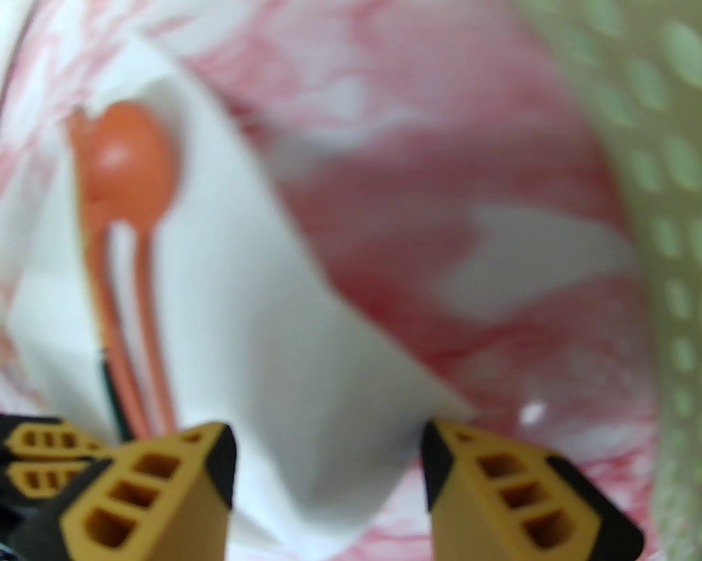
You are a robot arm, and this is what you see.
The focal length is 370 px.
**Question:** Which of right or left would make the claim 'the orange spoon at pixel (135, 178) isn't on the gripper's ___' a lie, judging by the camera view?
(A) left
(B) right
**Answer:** (A) left

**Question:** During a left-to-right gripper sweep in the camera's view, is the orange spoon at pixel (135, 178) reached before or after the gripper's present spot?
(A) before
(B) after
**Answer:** (A) before

